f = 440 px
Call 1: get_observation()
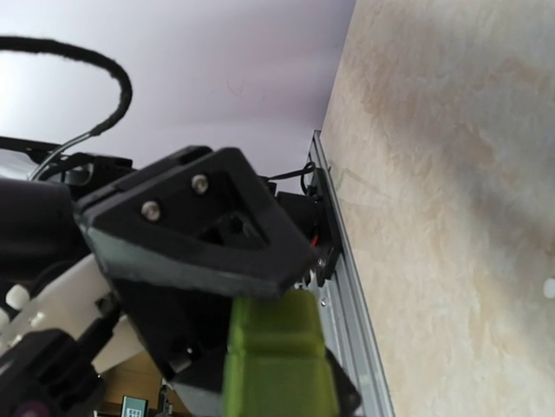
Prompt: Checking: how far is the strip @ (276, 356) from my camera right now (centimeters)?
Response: 9.8 cm

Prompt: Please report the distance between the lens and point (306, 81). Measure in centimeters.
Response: 70.4 cm

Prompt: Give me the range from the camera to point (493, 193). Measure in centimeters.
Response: 22.7 cm

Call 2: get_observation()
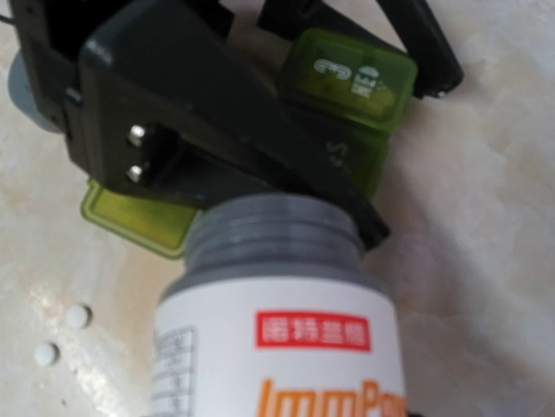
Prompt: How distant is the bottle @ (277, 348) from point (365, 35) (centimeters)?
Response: 12.9 cm

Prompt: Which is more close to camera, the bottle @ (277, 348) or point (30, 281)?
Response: the bottle @ (277, 348)

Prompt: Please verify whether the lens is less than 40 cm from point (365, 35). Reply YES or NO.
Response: YES

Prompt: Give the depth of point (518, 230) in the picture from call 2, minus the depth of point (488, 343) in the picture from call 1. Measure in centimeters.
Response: -7.1 cm

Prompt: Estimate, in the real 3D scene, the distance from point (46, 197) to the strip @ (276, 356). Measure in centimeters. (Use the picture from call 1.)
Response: 17.1 cm

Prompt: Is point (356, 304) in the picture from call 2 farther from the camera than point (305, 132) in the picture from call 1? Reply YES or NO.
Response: NO

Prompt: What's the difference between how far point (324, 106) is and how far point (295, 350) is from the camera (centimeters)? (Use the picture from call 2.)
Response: 6.8 cm

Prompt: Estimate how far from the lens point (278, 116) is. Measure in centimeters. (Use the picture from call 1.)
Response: 74.5 cm

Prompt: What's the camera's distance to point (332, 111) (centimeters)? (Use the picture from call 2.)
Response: 13.3 cm

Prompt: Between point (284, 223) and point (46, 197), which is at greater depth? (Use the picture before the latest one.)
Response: point (46, 197)

